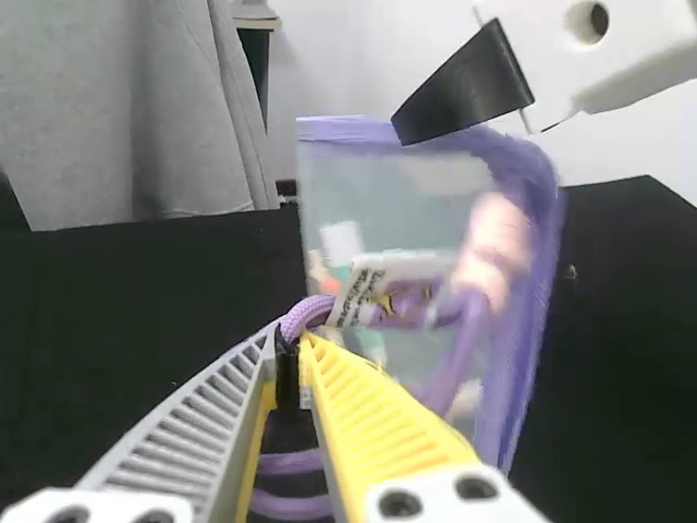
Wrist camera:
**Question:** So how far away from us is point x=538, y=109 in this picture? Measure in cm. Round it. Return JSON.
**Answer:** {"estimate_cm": 14}

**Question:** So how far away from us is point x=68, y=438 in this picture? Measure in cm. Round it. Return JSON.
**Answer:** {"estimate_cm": 34}

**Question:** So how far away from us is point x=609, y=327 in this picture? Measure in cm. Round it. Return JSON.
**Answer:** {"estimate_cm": 47}

